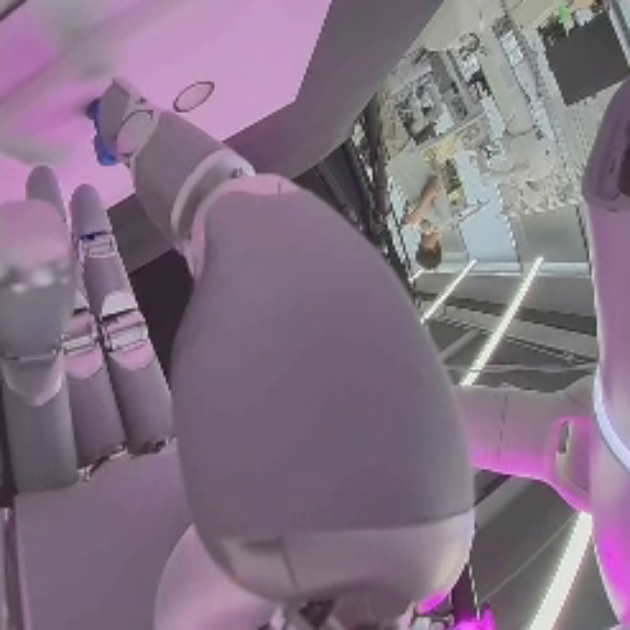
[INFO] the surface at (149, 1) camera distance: 3.1 in.
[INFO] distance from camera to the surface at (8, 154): 3.6 in.
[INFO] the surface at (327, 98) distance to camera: 12.3 in.
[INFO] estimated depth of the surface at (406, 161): 107.5 in.
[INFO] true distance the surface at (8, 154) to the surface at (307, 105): 10.2 in.
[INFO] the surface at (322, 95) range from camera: 11.5 in.
